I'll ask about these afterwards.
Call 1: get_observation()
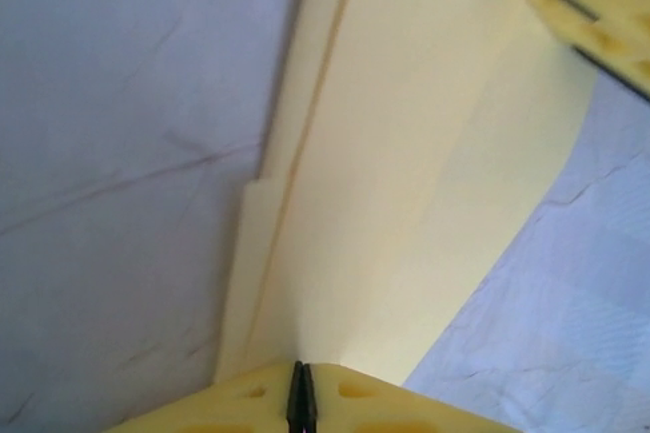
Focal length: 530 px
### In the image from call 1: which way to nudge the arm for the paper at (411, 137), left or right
right

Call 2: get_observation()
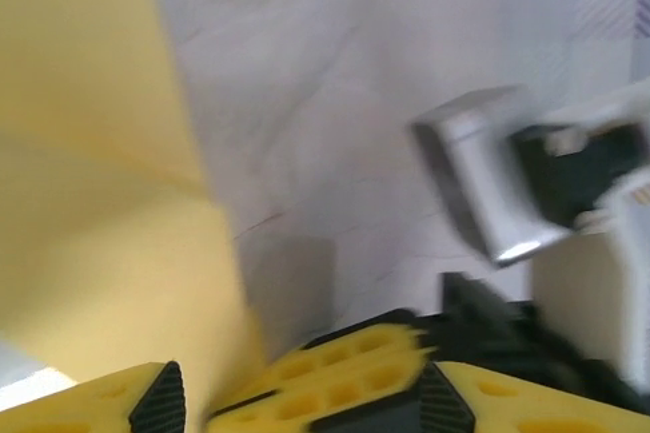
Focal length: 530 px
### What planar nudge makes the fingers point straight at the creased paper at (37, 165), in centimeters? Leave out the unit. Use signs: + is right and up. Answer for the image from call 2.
(-5.3, 3.1)

